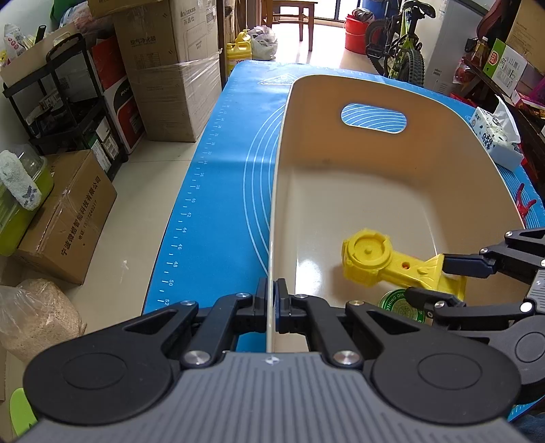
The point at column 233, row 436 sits 34 mm from the camera.
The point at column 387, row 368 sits 51 mm from the camera.
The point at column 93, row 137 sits 719 mm from the camera.
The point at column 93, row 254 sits 703 mm from the camera.
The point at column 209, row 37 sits 831 mm from the camera.
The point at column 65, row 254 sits 569 mm from the camera.
